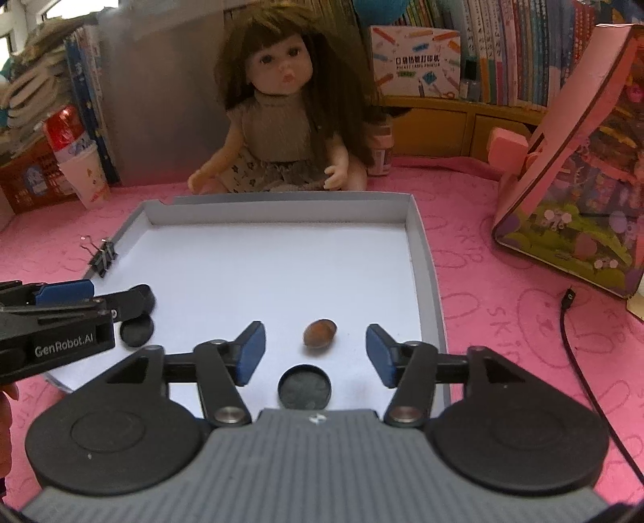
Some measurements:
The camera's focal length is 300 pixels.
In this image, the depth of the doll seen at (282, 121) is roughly 30 cm.
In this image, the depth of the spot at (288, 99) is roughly 28 cm.
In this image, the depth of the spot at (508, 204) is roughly 24 cm.
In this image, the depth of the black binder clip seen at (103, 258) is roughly 24 cm.
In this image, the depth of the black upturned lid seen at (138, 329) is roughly 21 cm.
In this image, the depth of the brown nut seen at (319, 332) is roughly 20 cm.
